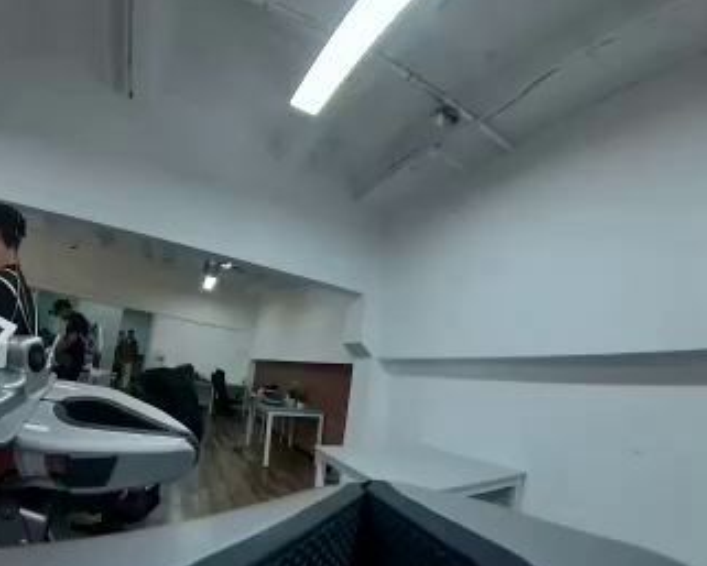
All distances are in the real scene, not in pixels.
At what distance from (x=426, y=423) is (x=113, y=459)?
274.0cm

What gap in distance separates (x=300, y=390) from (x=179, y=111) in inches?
151.64

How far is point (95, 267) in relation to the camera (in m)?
5.176

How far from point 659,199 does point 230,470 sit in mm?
4419

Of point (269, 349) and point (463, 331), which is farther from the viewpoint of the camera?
point (269, 349)

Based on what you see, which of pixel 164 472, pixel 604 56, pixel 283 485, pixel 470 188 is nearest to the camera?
pixel 164 472

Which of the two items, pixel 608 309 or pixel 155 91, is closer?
pixel 608 309

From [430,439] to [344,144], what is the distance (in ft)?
8.766

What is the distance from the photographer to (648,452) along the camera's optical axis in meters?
1.131

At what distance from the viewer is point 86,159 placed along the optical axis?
7.437 ft

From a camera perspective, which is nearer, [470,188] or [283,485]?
[470,188]

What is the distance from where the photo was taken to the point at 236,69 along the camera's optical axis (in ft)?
7.446

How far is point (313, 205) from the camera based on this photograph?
3.221 m

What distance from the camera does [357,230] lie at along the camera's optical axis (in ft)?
11.211

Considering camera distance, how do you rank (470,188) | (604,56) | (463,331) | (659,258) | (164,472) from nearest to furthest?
(164,472) < (659,258) < (604,56) < (463,331) < (470,188)

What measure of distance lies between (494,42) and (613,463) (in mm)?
2467

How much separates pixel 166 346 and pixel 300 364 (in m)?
2.518

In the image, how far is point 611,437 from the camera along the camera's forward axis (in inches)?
52.16

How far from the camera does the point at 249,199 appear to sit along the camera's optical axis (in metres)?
2.920

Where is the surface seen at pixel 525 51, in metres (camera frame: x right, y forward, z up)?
(1.008, 1.681, 1.436)

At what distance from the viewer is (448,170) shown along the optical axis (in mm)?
2783

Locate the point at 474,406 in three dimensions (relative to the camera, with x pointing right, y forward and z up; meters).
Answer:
(0.875, 2.186, -0.884)

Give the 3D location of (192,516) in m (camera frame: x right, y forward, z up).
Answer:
(-1.267, 2.045, -1.745)
